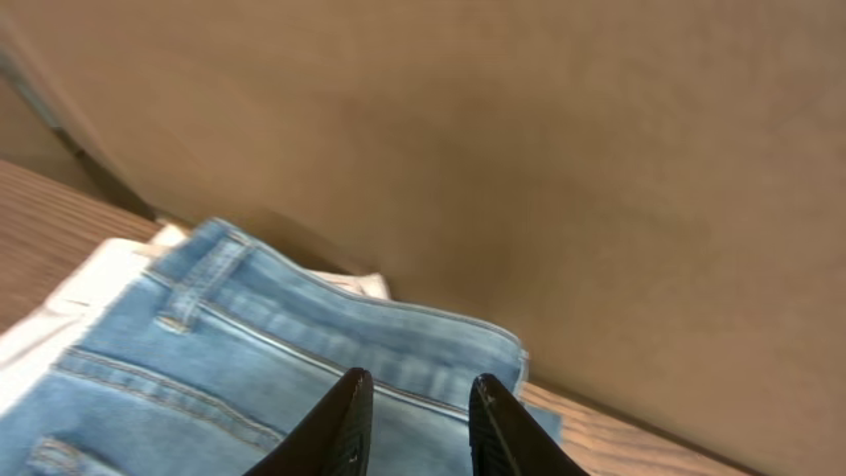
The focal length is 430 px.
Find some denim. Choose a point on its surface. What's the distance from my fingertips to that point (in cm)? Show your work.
Where the fingertips would meet: pixel (420, 391), depth: about 9.5 cm
Denim: pixel (228, 339), depth: about 18.6 cm
Ahead = object depth - fingertip depth = 18.6 - 9.5 = 9.1 cm
Right of the fingertips: about -8.5 cm
Down from the fingertips: about 1.0 cm
Total distance = sqrt(ahead^2 + right^2 + down^2) = sqrt(9.1^2 + (-8.5)^2 + 1.0^2) = 12.5 cm
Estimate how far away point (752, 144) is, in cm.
11.3
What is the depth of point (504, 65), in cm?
12.5
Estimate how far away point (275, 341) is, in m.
0.187
